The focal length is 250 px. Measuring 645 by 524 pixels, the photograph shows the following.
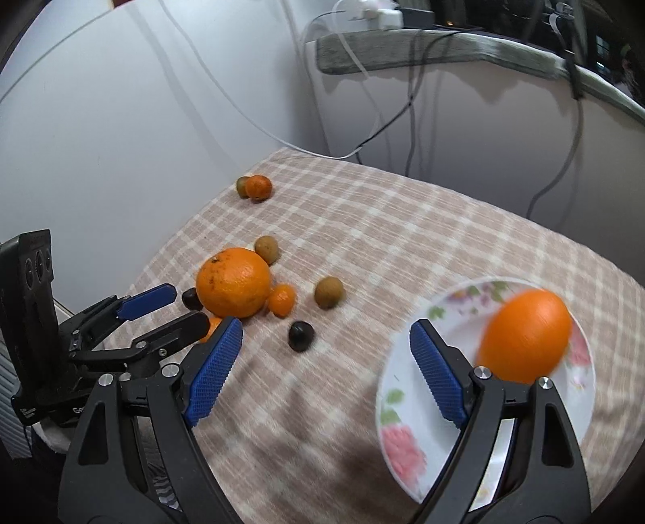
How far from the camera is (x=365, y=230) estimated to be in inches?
10.42

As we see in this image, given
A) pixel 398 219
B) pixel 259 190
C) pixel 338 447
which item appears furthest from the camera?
pixel 259 190

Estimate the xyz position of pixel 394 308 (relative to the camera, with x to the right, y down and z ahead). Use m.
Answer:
(0.060, 0.046, 0.203)

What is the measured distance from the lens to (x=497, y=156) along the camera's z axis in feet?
1.030

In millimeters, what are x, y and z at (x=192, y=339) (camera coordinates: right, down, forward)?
(-83, 53, 134)

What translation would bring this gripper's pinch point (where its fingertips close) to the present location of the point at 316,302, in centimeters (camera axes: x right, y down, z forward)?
(-0.8, 0.5, 8.8)

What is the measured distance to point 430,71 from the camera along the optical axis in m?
0.283

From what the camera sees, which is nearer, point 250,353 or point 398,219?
point 250,353

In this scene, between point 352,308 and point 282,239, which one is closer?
point 352,308

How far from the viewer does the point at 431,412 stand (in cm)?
13.5

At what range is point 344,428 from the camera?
147mm

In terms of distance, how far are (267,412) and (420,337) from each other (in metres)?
0.140

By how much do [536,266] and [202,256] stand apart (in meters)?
0.393

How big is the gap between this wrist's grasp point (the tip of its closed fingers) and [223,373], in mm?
61

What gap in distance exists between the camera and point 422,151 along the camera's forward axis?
1.358 feet

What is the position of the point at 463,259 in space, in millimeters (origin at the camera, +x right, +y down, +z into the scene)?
(134, 5, 214)

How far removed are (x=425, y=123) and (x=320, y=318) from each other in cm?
37.1

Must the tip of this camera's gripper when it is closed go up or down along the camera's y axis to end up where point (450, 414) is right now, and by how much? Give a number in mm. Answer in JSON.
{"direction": "down", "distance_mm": 17}

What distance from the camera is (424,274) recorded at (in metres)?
0.216

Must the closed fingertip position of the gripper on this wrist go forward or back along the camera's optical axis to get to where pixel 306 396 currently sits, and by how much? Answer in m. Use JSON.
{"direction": "forward", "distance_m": 0.040}

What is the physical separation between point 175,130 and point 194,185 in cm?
9.7

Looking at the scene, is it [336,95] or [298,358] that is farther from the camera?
[336,95]

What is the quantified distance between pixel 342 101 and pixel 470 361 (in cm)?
48.6

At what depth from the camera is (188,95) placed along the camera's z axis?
275 millimetres

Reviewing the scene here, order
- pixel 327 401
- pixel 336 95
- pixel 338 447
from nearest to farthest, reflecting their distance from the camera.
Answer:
1. pixel 338 447
2. pixel 327 401
3. pixel 336 95

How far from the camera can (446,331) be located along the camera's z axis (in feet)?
0.521

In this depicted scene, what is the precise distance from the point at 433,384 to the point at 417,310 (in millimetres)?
121
